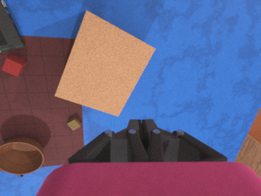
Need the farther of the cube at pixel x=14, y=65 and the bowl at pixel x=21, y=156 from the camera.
the bowl
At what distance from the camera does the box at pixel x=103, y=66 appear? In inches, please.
approx. 12.6 in
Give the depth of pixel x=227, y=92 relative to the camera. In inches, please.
approx. 21.2 in
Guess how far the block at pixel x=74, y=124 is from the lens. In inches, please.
approx. 17.8 in
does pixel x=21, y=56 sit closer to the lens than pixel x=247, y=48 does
yes
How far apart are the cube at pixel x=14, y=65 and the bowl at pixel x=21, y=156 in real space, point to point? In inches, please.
approx. 11.1 in
